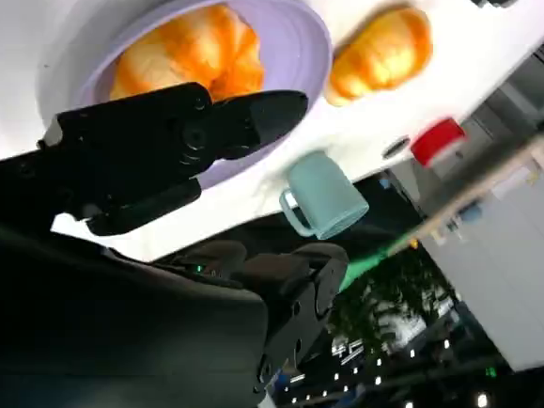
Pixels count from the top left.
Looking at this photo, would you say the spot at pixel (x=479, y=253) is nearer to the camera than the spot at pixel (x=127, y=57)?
No
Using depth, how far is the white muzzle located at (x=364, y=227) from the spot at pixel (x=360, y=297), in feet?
Not found
